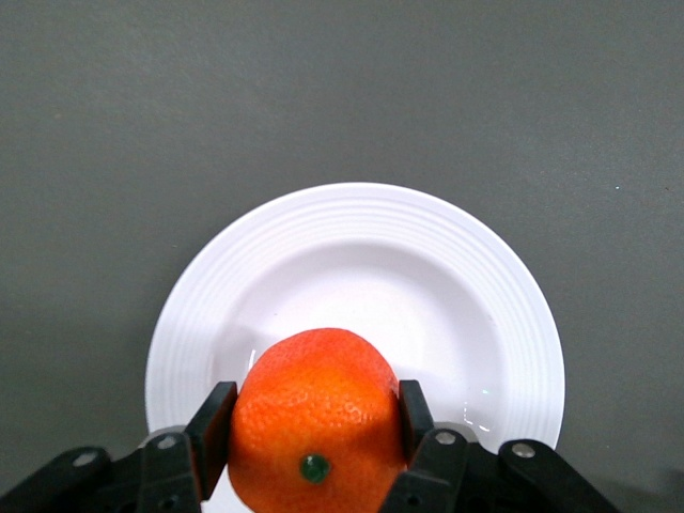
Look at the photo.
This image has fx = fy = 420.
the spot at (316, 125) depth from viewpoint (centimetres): 24.5
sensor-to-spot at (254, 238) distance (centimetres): 21.5
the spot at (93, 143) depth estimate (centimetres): 24.1
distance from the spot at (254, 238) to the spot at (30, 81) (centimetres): 16.5
